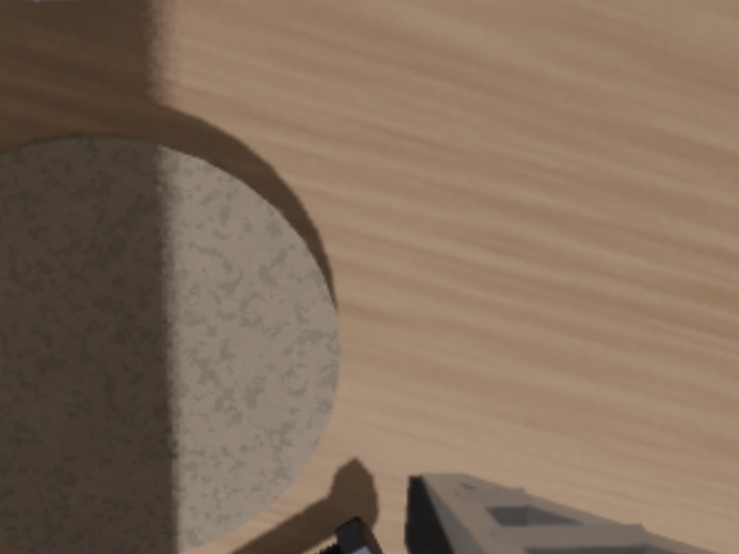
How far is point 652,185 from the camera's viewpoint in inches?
7.46

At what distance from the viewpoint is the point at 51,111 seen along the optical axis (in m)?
0.17

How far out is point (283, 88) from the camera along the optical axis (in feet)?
0.56

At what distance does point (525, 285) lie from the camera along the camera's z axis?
0.634 ft

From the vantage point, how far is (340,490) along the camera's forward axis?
0.20 metres

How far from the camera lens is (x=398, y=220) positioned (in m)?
0.18

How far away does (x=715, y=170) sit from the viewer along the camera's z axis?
0.625 ft

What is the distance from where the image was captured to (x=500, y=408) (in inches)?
7.97

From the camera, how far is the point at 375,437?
20.1 cm
